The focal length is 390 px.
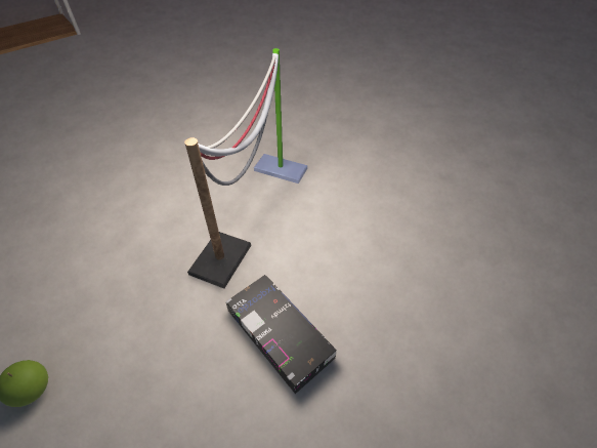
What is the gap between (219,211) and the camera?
85.8 cm

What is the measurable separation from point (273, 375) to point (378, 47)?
1200mm

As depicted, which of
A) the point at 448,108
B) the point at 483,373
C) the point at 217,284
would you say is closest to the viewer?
the point at 483,373

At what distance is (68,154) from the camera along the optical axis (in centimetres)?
98.6

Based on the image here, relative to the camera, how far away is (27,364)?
22.81 inches

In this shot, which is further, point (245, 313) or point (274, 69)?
point (274, 69)

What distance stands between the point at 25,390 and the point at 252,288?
36.5 cm

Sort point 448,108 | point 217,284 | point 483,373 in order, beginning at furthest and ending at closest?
point 448,108, point 217,284, point 483,373

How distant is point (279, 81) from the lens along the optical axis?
2.506ft

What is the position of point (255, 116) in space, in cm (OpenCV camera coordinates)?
(-8.1, -20.2, 72.0)

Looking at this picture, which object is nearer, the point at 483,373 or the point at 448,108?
the point at 483,373

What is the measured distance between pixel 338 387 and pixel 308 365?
2.45 inches

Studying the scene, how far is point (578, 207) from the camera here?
87.1cm

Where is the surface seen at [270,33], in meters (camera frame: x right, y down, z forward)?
(-0.106, -0.724, 1.456)

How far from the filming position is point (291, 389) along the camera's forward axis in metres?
0.610

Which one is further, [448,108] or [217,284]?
[448,108]

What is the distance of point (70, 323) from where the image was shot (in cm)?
68.1

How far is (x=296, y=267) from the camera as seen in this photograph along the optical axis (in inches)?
30.03

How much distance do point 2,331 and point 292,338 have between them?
0.510 meters

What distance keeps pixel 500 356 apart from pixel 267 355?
38.6 centimetres

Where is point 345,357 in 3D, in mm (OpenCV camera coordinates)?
(78, 221, 646)

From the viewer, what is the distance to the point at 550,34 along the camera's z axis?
1451mm

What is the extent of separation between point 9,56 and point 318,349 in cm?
149.0
